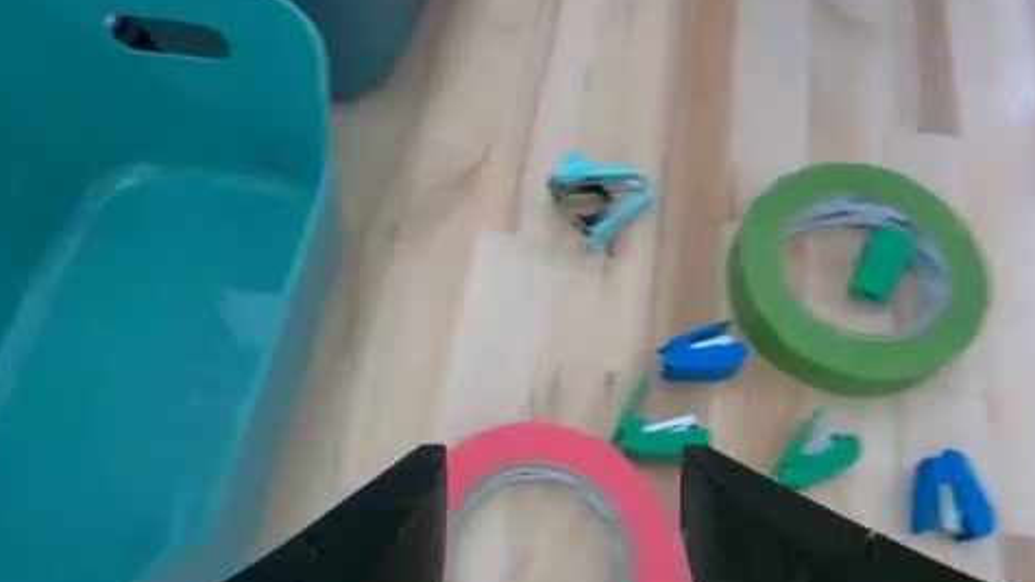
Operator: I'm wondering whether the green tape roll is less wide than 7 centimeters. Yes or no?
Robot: No.
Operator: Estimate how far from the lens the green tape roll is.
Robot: 32 centimeters.
